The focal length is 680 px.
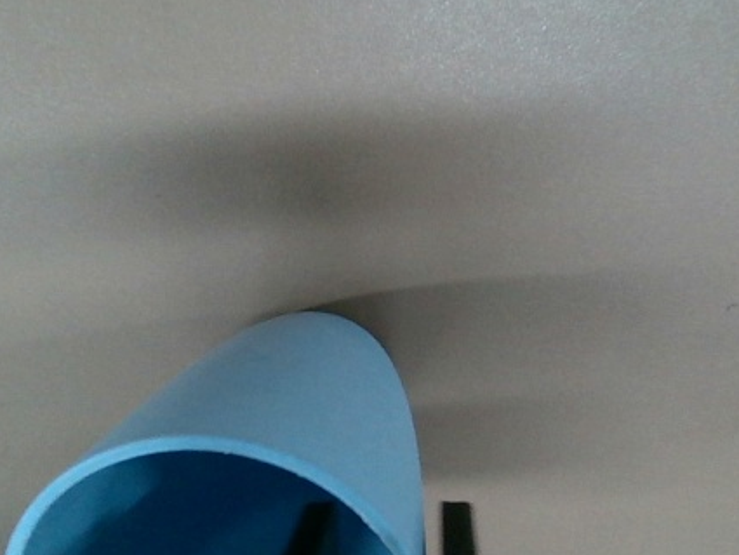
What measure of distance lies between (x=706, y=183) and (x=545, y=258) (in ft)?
0.175

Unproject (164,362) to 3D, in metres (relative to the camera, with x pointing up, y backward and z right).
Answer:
(-0.029, -0.232, -0.068)

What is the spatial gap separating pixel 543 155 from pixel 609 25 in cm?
4.0

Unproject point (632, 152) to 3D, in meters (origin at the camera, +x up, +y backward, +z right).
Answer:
(0.037, -0.195, 0.078)

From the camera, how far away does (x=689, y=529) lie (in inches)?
8.99

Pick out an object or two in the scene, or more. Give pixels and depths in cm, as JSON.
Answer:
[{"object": "cup", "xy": [246, 484], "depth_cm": 21.9}]

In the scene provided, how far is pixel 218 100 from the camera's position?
206mm

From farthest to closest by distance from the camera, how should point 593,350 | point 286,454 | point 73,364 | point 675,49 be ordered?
point 73,364 > point 593,350 > point 675,49 > point 286,454

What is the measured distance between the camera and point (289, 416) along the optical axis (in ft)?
0.438

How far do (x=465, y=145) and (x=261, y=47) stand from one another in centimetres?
6.5

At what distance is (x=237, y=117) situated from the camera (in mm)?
206

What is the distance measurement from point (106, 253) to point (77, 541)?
101 mm

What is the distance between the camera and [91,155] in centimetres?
21.5

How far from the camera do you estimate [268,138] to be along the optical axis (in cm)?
20.7

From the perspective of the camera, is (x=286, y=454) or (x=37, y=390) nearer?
(x=286, y=454)

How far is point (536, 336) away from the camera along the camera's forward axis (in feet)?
0.705

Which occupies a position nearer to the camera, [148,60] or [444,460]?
[148,60]

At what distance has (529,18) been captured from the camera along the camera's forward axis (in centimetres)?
18.9
